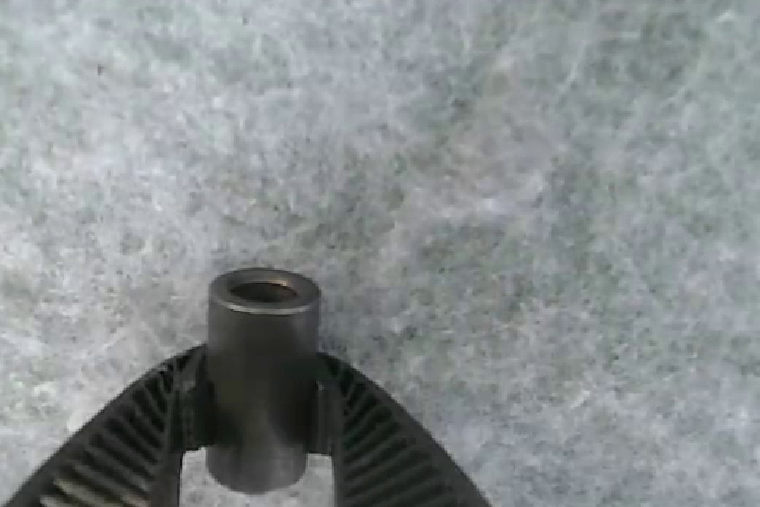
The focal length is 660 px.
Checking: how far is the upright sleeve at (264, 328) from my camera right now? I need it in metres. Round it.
Depth: 0.11 m.
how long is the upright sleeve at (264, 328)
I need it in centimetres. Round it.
I'd put the upright sleeve at (264, 328) at 4 cm.
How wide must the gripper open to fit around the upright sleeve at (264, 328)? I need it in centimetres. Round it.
Roughly 2 cm.
